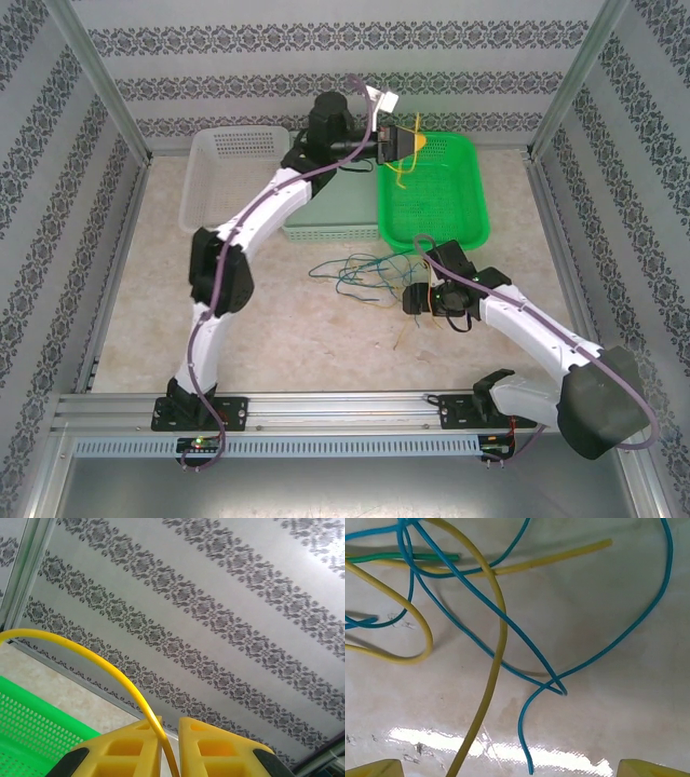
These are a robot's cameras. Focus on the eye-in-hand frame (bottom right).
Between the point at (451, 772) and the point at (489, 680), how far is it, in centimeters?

Straight line: 5.5 centimeters.

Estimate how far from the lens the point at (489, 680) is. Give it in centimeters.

I'd say 15.3 centimeters.

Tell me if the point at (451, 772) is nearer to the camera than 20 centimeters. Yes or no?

yes

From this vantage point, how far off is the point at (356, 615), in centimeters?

16.7 centimeters or so.

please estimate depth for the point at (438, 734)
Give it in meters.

Looks like 0.164 meters.

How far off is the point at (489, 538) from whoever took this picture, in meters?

The point at (489, 538) sits about 0.149 meters away.

